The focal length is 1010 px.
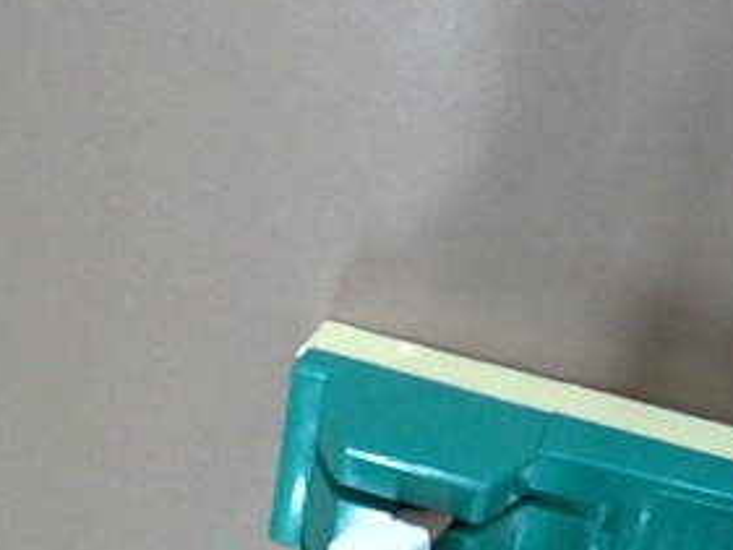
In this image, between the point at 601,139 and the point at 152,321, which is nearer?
the point at 601,139

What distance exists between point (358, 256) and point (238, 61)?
0.153 ft

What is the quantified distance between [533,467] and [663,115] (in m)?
0.070

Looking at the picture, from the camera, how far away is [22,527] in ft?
0.832

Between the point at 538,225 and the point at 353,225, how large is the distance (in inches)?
1.50

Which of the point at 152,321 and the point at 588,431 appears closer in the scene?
the point at 588,431

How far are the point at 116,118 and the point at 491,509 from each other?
0.376ft

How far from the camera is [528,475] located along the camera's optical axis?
0.588ft

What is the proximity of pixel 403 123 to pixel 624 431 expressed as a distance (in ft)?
0.242

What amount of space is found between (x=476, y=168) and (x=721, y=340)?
59 millimetres

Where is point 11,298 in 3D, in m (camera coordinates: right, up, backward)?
(-0.082, -0.006, -0.237)

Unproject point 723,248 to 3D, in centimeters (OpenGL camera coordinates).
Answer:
(6.9, 0.5, -19.1)

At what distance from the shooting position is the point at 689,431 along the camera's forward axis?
0.192m

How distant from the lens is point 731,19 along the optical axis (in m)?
0.181

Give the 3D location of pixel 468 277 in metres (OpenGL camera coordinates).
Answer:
(0.021, -0.001, -0.206)

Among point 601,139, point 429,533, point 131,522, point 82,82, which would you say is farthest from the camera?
point 131,522

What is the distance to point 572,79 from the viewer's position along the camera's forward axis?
0.627 feet

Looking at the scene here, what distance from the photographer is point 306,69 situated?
0.204 meters

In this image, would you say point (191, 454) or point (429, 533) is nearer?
point (429, 533)

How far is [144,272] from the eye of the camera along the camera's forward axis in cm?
22.6

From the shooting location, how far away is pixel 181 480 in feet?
0.779

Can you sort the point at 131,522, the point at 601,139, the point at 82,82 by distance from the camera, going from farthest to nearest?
the point at 131,522 > the point at 82,82 > the point at 601,139

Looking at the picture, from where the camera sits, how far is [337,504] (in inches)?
6.93
